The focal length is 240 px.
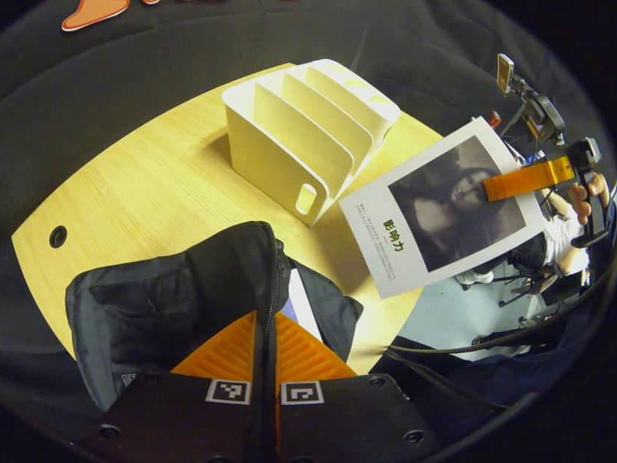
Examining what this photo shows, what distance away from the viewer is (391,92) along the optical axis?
31.49 inches

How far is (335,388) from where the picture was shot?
0.228 feet

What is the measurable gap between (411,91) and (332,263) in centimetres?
91.8

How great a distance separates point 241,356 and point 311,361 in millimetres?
32

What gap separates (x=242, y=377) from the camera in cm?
7.8

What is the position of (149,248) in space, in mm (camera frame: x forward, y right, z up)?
(377, -300, -39)

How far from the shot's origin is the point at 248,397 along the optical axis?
61mm

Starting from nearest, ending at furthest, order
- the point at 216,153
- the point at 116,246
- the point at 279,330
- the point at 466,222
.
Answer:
the point at 279,330
the point at 466,222
the point at 116,246
the point at 216,153

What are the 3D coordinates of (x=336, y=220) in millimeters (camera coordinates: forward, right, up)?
(532, 63, 27)

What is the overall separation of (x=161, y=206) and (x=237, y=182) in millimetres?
178

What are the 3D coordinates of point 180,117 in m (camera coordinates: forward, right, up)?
(0.533, -0.350, 0.373)

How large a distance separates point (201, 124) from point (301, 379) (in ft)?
2.229

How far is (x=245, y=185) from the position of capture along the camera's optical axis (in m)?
0.504

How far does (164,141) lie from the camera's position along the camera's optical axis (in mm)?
480

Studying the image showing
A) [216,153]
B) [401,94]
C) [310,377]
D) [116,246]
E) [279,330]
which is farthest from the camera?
[401,94]

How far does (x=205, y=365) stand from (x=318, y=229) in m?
0.443

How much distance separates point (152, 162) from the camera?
446mm

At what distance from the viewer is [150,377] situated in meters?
0.057

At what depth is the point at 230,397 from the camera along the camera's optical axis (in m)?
0.059

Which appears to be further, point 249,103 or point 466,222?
point 249,103

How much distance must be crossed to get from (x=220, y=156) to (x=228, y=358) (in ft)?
1.746

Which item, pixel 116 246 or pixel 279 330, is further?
pixel 116 246
